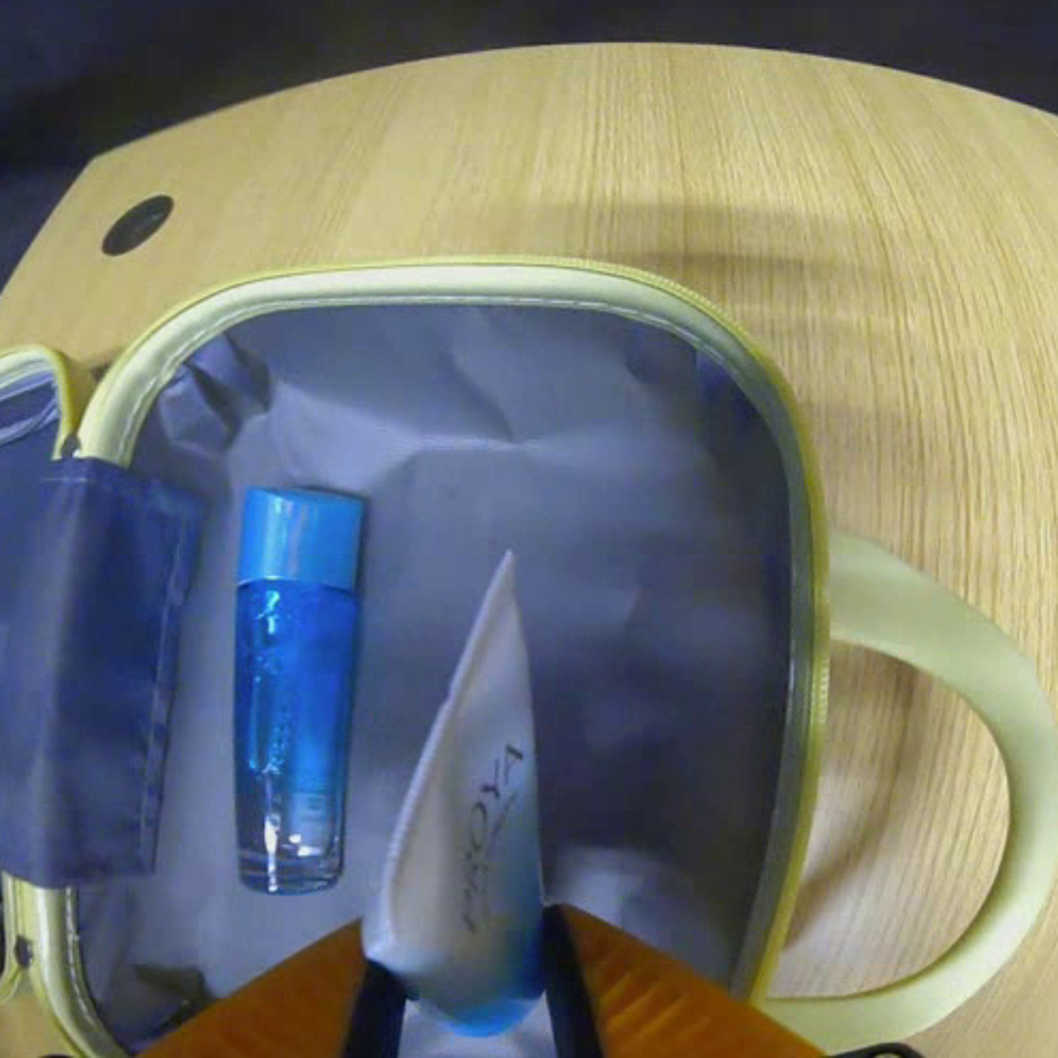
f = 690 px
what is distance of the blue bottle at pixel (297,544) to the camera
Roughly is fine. 8 inches
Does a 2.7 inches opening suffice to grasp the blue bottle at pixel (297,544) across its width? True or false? true
